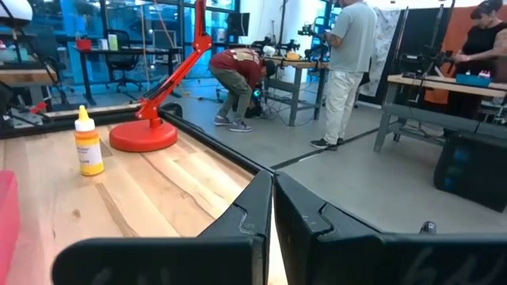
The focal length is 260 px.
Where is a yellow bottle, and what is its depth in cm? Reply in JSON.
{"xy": [87, 135], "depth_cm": 42.4}
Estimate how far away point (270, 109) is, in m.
3.557
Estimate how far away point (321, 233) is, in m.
0.059
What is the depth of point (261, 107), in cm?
341.9
